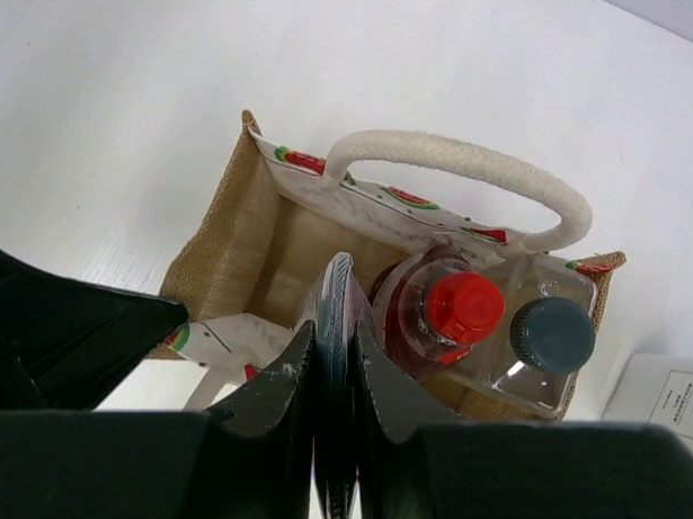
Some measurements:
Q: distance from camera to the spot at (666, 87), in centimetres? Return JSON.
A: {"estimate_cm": 41.6}
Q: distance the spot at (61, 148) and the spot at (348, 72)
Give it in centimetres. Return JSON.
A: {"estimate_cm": 25.7}
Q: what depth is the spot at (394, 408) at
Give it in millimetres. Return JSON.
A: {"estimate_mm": 78}
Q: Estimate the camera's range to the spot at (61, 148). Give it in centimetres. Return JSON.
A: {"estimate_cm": 37.4}
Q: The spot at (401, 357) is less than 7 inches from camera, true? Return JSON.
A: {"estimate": false}
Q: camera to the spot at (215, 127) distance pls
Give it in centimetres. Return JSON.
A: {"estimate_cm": 38.4}
